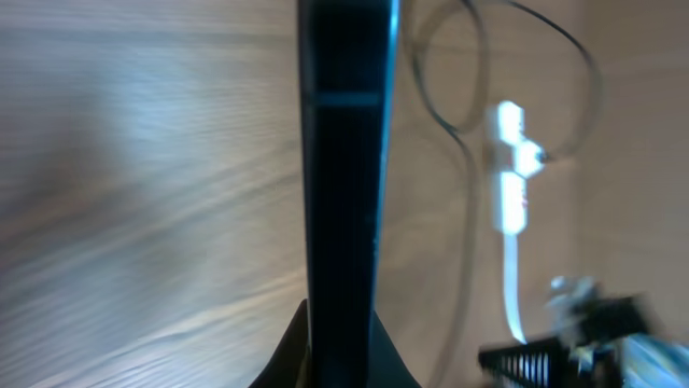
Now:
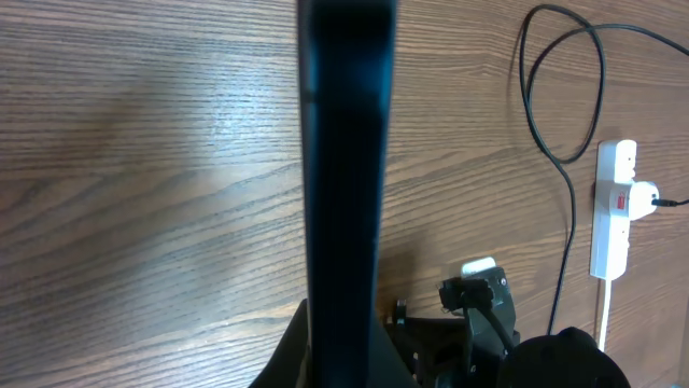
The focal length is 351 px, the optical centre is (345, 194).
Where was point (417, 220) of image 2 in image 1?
hidden
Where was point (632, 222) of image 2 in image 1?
[527, 180]
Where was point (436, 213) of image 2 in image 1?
hidden
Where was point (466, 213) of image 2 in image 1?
hidden
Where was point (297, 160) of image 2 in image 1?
[182, 156]
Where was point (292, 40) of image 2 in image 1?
[155, 24]
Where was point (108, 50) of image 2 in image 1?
out of view
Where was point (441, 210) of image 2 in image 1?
hidden
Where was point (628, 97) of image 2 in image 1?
[508, 66]
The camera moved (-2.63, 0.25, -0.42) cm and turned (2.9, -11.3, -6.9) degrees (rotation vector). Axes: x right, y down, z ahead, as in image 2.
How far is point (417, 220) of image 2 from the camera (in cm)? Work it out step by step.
Match in image 1: hidden, so can't triangulate
Estimated depth ≈ 35.8 cm
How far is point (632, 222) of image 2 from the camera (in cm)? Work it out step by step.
Match in image 1: (527, 180)
Lens distortion: small
Without the rotation = (527, 180) rotated by (-2.9, 11.3, 6.9) degrees = (626, 227)
Shift in x = 626 - 632 = -6 px, too small to triangulate
Estimated depth ≈ 57.8 cm
